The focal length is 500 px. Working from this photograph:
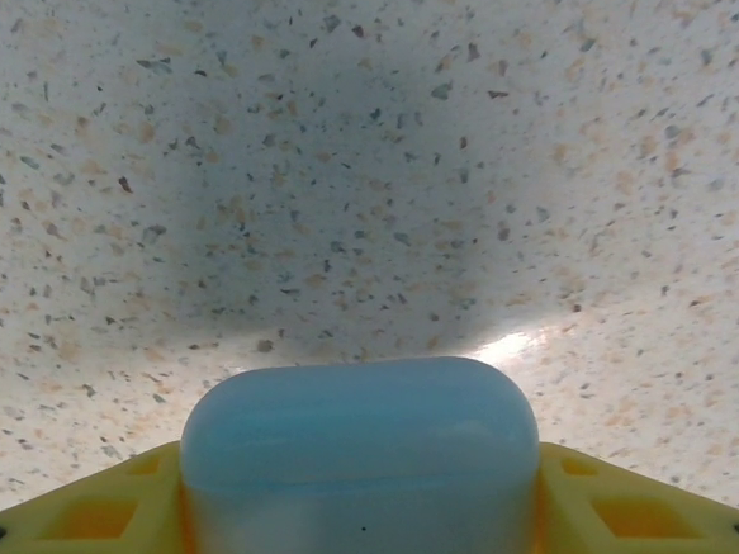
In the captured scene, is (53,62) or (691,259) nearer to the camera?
(53,62)

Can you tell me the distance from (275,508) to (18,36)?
104 mm

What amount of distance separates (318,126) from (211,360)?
0.201ft

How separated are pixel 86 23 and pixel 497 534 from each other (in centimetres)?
11.7

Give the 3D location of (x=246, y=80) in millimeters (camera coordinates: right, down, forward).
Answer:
(-26, -41, 104)

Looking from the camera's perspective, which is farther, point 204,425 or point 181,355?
point 181,355

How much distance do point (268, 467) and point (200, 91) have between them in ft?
0.253

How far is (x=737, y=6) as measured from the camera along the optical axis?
0.106m

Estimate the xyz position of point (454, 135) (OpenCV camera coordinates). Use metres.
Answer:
(0.018, -0.031, 0.109)

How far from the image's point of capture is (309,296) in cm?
11.7

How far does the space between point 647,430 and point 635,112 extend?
0.271 feet

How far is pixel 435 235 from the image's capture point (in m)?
0.115

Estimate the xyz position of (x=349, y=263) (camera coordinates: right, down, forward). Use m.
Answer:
(-0.005, -0.003, 0.116)

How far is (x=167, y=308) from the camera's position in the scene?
0.116 meters

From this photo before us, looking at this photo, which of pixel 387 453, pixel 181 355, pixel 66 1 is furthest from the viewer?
pixel 181 355

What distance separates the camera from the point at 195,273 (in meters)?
0.114

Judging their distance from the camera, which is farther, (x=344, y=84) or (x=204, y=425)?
(x=344, y=84)

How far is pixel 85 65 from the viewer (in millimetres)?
101

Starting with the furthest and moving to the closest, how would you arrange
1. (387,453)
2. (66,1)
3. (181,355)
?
(181,355) → (66,1) → (387,453)

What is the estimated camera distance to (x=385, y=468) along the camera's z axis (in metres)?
0.070

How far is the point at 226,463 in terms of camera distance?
0.070 meters

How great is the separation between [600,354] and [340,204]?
76mm

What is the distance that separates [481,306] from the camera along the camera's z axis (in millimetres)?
121
